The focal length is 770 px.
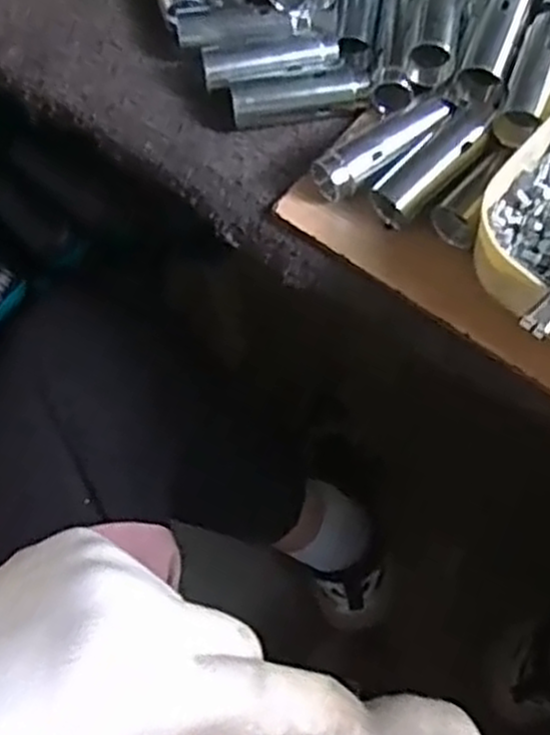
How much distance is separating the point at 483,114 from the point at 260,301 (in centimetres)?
38.6

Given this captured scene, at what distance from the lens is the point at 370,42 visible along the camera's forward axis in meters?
0.389

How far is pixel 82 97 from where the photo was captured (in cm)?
40.4

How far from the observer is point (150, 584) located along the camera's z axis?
0.234 meters

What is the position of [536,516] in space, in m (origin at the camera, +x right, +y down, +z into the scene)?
(0.259, 0.147, 0.759)

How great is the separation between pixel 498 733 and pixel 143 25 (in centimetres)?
67.9

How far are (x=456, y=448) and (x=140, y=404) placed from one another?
13.08 inches

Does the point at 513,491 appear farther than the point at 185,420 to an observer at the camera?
Yes

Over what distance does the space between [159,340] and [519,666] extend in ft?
1.512

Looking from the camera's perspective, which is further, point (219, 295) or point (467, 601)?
point (467, 601)

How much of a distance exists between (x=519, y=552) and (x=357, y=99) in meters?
0.540

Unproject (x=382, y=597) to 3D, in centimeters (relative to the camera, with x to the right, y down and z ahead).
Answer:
(11.2, 23.6, 81.4)

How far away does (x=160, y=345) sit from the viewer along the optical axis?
65.9 centimetres

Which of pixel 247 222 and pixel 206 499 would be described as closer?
pixel 247 222

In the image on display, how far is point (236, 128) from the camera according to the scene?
38.3 centimetres

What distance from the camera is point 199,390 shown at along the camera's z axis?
0.696 m

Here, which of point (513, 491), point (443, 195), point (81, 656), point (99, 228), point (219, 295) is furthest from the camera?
point (513, 491)

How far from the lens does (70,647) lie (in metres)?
0.200

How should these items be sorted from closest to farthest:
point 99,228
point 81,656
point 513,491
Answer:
point 81,656, point 99,228, point 513,491

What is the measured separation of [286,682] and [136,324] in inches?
17.49

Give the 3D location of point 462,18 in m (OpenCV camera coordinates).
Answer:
(0.097, -0.181, 0.382)

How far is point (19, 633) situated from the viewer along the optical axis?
0.210 metres

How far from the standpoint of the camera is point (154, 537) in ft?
1.615
